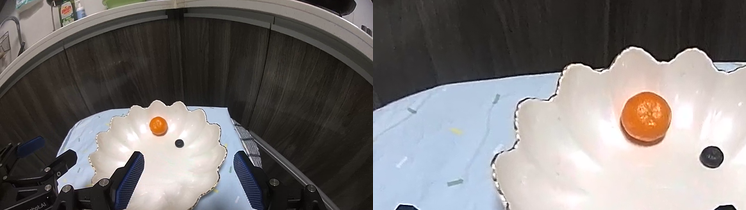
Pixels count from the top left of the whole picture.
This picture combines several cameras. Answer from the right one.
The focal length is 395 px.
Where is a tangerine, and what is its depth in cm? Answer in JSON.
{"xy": [645, 118], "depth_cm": 34.8}
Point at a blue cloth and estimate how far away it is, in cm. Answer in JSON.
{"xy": [391, 180], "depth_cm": 34.4}
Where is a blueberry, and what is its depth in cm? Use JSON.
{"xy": [711, 157], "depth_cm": 34.2}
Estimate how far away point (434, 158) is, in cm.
36.5
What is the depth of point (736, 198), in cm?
31.8
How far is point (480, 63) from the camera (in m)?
0.562
